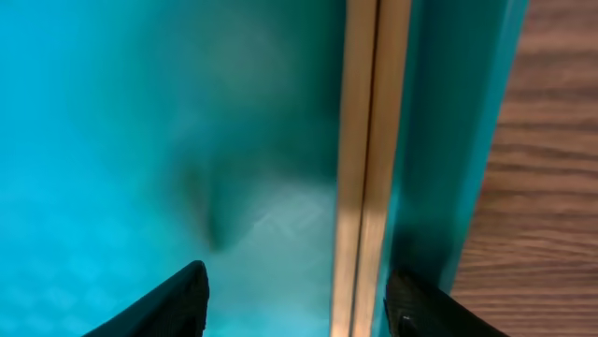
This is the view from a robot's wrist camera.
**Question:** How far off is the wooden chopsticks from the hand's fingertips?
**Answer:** Roughly 1.6 in.

